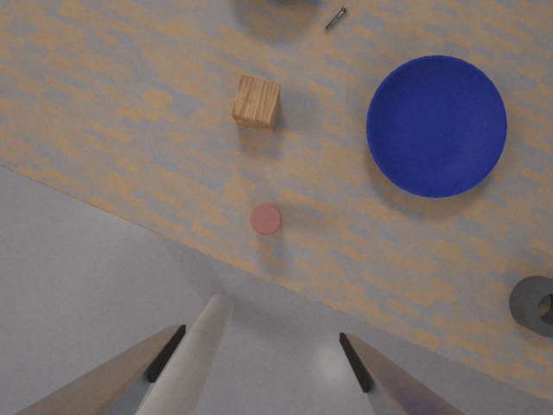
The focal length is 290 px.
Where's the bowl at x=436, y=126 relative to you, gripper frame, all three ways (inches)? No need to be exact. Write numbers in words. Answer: Right seven inches, then up six inches, then forward six inches.
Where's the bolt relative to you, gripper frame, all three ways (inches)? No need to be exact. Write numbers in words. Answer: Right three inches, then up ten inches, then forward six inches.
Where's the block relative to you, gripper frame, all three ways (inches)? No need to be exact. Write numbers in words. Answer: Left zero inches, then up six inches, then forward five inches.
